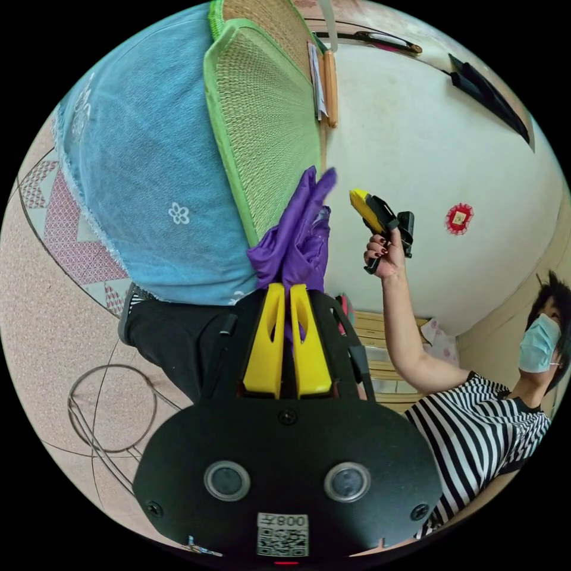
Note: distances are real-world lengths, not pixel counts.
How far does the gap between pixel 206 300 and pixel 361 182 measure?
1248 mm

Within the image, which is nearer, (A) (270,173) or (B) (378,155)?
(A) (270,173)

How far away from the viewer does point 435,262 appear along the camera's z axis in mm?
1267

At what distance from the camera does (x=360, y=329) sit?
6.860 feet

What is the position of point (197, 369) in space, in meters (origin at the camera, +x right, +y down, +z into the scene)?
(-0.176, 0.150, 0.277)

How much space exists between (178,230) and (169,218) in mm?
18

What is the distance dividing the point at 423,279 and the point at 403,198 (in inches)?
39.33

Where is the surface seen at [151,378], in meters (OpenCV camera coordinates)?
(-0.693, 0.442, 0.608)

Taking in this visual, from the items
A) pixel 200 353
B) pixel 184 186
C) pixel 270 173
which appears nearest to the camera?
pixel 184 186

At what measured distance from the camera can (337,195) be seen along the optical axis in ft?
3.70

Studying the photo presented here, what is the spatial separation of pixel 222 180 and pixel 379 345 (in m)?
2.34

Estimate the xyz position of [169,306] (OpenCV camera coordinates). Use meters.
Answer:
(-0.310, 0.038, 0.372)

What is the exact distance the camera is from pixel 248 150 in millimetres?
129

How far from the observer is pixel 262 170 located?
16.8 cm

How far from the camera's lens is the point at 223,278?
0.783ft

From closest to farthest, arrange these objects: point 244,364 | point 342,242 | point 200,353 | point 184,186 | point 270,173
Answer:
point 244,364 → point 184,186 → point 270,173 → point 200,353 → point 342,242

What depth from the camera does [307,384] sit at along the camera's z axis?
0.06 meters

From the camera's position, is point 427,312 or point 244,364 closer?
point 244,364

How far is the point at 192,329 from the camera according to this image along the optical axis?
11.79 inches

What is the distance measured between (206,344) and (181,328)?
0.241 feet

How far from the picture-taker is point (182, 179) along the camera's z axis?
11.6 cm

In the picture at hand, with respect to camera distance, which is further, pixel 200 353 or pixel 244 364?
pixel 200 353

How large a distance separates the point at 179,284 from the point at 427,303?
8.403ft
